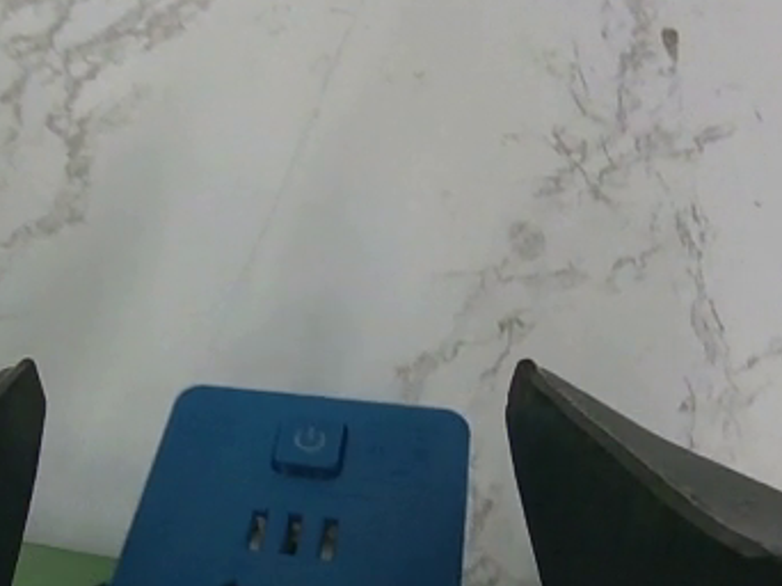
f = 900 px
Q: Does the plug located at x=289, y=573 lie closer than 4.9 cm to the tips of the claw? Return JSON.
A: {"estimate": true}
